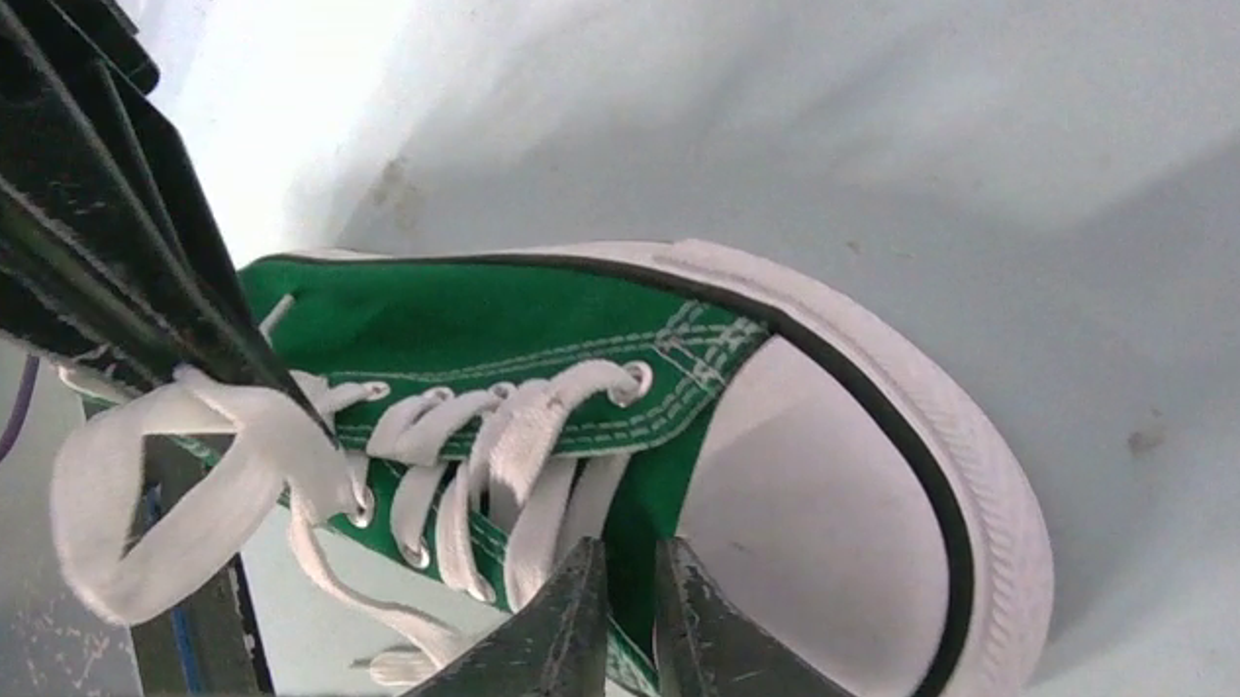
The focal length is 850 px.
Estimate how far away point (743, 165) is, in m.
0.185
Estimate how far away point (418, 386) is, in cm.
19.1
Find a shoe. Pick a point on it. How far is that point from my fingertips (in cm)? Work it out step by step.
Where the fingertips would meet: pixel (628, 553), depth ≈ 14.9 cm
Shoe: pixel (633, 392), depth ≈ 15.8 cm
Ahead = object depth - fingertip depth = 15.8 - 14.9 = 0.9 cm
Right of the fingertips ≈ 0.1 cm
Down from the fingertips ≈ -2.9 cm
Straight-line distance = √(ahead² + right² + down²) = √(0.9² + 0.1² + (-2.9)²) = 3.0 cm
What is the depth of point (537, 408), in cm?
16.1
